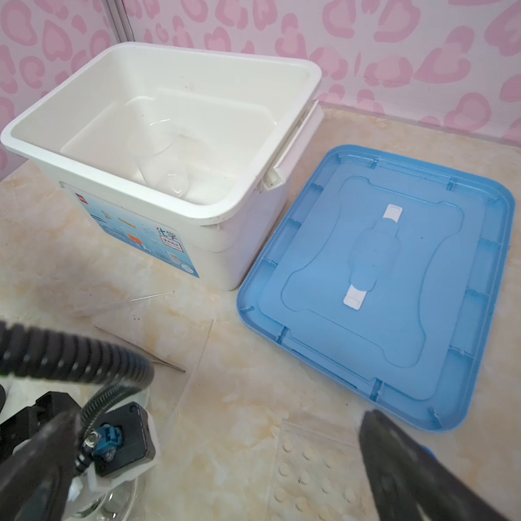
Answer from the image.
In the camera image, if the gripper moves a little to the right, is it moving toward or away from the blue lid?
Answer:
toward
Should a hand pushing the blue lid toward the gripper rest on its right side, camera's view?
Answer:
yes
